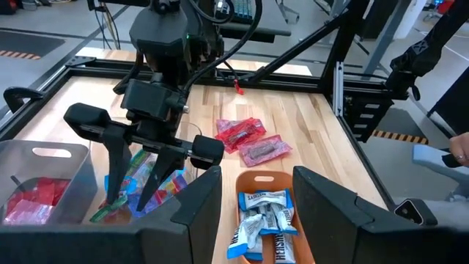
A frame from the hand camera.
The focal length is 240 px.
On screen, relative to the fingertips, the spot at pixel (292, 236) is lower.
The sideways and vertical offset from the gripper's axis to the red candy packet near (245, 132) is 0.7 cm right and 12.3 cm down.
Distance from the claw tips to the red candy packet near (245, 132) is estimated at 42.4 cm.
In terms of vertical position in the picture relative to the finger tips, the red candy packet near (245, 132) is further up.
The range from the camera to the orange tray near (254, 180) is 40.5 cm.
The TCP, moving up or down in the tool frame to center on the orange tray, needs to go 15.7 cm down.
